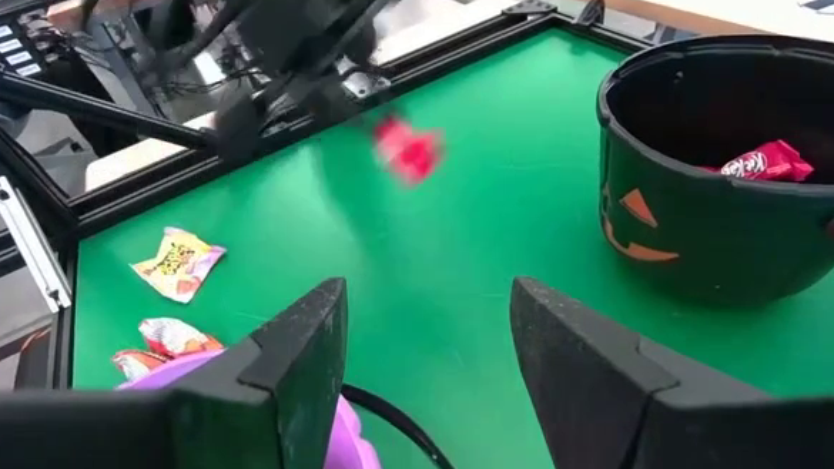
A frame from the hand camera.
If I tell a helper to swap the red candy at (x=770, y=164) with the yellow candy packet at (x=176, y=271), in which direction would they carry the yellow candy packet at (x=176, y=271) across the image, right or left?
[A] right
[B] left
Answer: [A] right
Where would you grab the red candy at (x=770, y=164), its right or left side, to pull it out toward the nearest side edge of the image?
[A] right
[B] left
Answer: [A] right
